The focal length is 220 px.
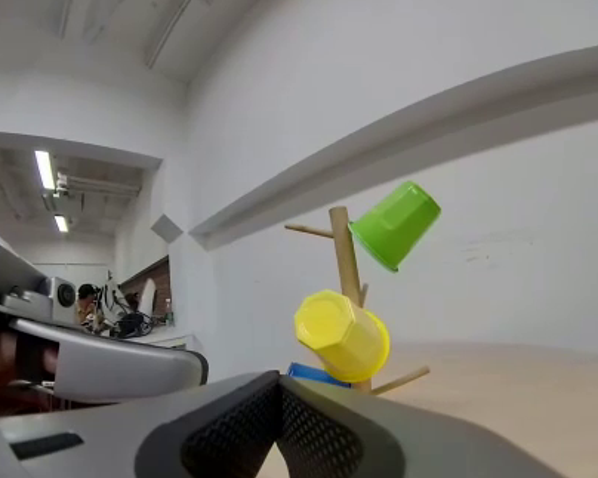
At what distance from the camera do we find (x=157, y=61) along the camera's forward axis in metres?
1.582

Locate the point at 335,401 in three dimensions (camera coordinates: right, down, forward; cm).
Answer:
(1.8, 7.3, 8.6)

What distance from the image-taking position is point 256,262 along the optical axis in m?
1.256

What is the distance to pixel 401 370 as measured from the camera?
1.615ft

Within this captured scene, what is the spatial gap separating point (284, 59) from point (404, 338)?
139.0 cm

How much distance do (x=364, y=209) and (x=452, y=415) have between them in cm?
71.6

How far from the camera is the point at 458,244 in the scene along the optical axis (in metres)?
0.642

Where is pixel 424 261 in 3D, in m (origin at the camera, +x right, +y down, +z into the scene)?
(0.424, 0.070, 0.708)

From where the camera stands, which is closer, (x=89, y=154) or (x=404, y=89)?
(x=404, y=89)

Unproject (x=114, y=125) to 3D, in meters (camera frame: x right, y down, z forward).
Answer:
(-1.459, -0.961, 1.366)

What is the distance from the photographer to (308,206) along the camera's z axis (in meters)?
1.046

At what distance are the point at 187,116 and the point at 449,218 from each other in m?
2.235

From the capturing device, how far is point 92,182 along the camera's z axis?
8.868 ft

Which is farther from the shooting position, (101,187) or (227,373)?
(101,187)

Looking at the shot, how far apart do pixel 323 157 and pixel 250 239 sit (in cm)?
66.5

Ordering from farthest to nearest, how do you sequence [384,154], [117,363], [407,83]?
[384,154]
[407,83]
[117,363]

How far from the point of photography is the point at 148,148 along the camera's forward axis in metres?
1.568

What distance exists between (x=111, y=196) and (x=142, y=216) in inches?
52.75

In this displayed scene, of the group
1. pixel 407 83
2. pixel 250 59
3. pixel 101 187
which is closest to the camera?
pixel 407 83

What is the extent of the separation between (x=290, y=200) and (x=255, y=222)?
0.957 feet

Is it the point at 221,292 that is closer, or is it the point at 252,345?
the point at 252,345

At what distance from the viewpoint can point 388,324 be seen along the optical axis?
2.485ft

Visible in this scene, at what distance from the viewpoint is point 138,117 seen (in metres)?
1.527
